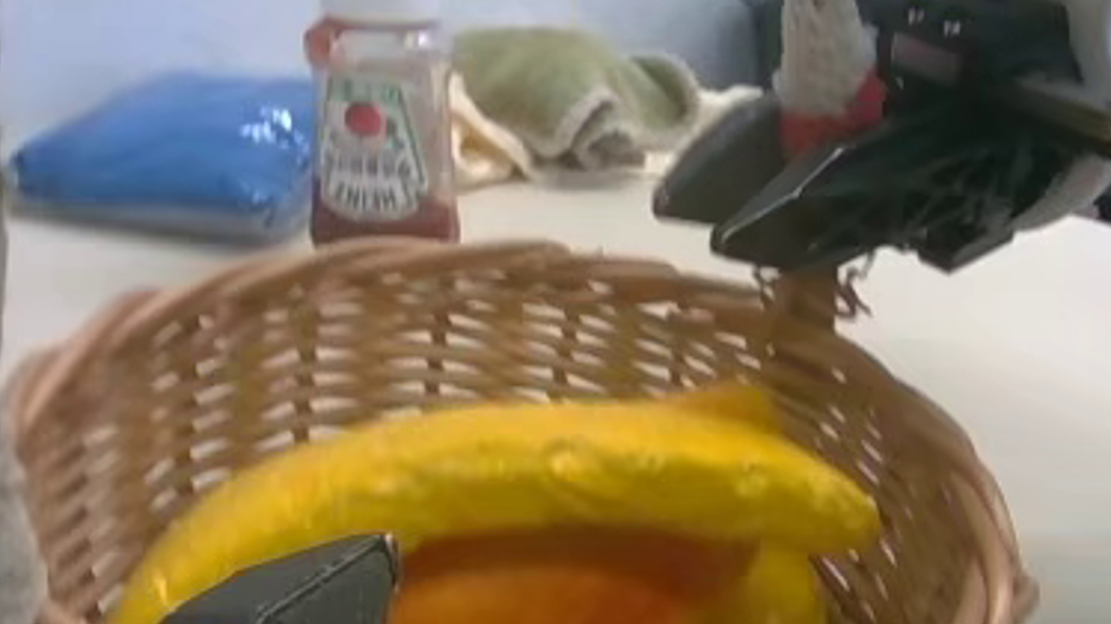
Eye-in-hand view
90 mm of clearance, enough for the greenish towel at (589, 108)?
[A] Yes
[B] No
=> [B] No
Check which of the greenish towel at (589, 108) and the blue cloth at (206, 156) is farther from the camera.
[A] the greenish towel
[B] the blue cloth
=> [A] the greenish towel
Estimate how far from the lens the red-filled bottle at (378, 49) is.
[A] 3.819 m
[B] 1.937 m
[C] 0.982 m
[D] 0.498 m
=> [D] 0.498 m
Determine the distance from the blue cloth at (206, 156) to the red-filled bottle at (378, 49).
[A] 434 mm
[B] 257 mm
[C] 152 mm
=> [C] 152 mm
